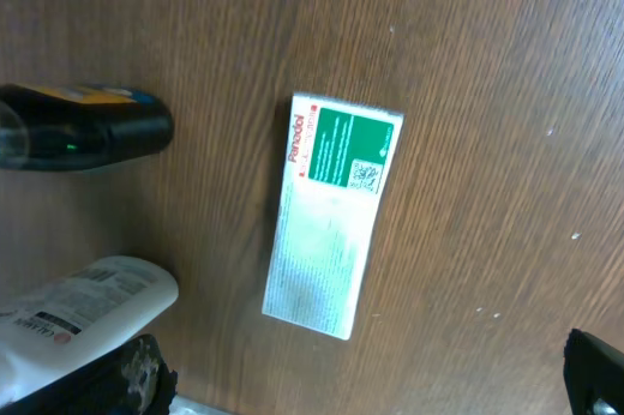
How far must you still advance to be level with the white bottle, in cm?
about 7.6 centimeters
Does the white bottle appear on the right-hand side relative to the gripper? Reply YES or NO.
NO
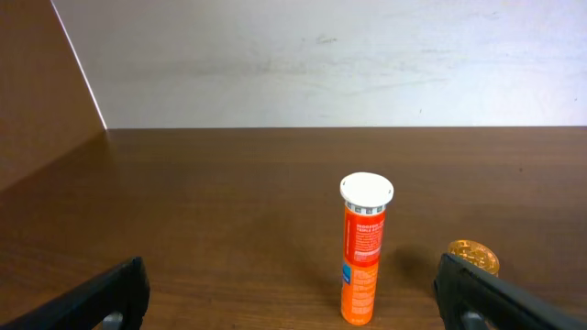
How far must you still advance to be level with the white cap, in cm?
about 9.2 centimeters
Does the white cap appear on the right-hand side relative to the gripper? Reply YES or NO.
YES
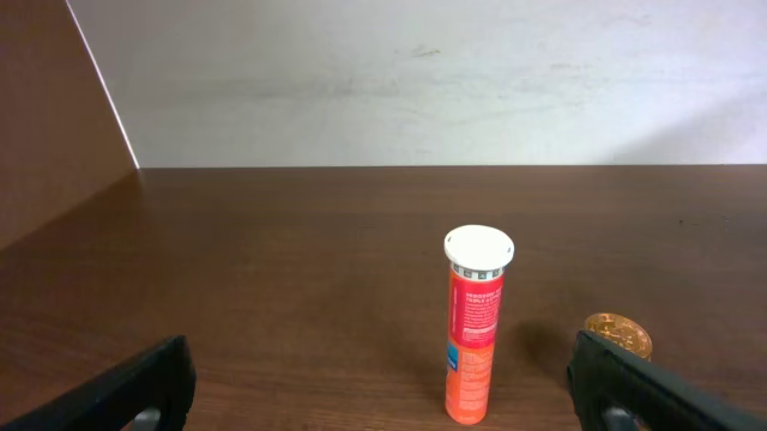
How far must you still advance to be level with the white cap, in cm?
about 9.2 centimeters
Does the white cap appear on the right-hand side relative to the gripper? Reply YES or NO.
YES
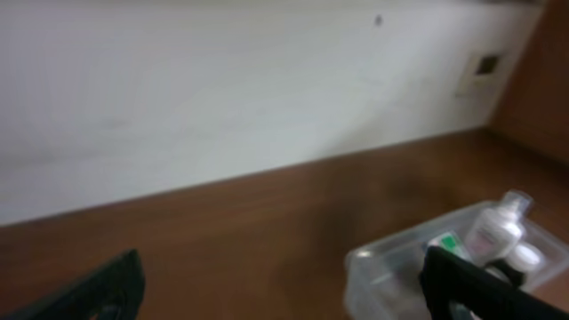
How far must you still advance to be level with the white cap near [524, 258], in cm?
about 21.6 centimeters
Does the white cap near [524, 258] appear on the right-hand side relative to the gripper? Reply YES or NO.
YES
